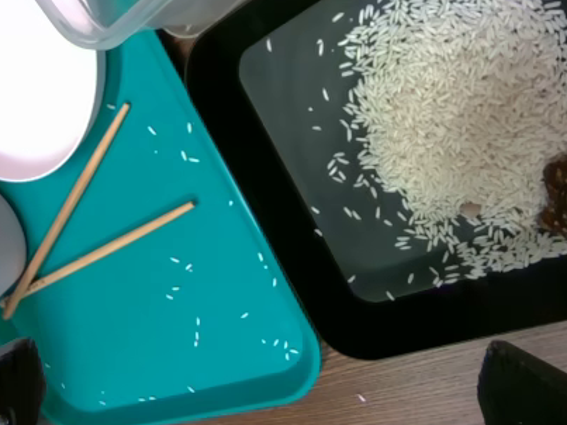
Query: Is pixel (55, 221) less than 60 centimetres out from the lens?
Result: Yes.
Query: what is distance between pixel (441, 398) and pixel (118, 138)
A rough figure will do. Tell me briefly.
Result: Around 26 centimetres.
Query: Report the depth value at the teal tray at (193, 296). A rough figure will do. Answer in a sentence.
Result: It's 32 centimetres away.
